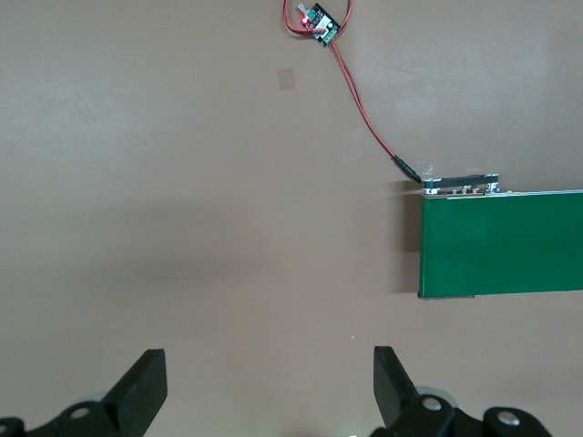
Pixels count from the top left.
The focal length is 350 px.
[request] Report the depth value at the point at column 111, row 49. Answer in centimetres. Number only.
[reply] 51.1
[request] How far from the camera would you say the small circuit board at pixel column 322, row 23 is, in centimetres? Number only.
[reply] 49.3
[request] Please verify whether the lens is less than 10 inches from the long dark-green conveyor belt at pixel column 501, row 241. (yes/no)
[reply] no
